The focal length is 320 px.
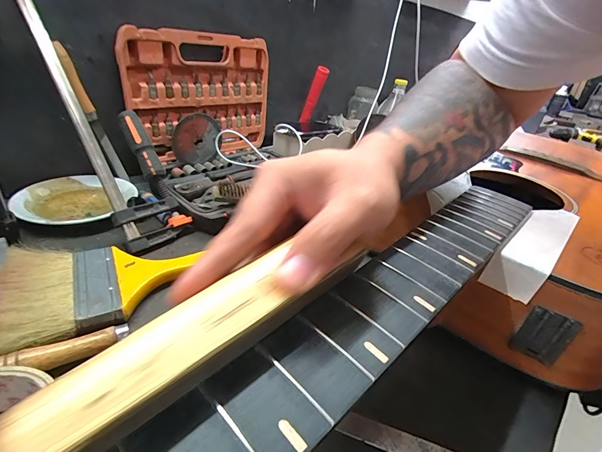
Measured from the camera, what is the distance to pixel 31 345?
0.240 m

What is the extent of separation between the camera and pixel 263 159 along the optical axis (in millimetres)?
617

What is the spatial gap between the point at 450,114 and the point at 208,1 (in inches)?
17.09

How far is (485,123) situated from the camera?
0.287 metres

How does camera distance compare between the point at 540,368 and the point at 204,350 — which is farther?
the point at 540,368

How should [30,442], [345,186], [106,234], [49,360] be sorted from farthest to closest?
[106,234] > [49,360] > [345,186] > [30,442]

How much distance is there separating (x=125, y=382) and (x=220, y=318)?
0.038 metres

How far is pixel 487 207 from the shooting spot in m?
0.300

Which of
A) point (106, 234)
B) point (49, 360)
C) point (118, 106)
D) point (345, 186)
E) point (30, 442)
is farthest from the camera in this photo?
point (118, 106)

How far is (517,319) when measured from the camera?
0.838 ft

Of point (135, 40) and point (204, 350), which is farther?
point (135, 40)

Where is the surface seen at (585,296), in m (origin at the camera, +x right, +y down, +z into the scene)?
(0.198, 0.049, 0.223)

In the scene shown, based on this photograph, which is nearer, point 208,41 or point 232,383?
point 232,383

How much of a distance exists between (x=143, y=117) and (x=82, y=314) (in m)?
0.324

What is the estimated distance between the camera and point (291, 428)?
0.397 feet

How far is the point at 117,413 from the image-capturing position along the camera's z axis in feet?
0.329

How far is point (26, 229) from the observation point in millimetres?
367

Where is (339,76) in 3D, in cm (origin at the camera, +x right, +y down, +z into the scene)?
(9.2, -35.6, 76.7)

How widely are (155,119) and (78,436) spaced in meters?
0.492

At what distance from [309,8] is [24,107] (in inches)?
19.30

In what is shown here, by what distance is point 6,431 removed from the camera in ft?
0.301

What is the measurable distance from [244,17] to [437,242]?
1.705 feet

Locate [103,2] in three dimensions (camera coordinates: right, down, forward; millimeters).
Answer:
(-242, -273, 394)
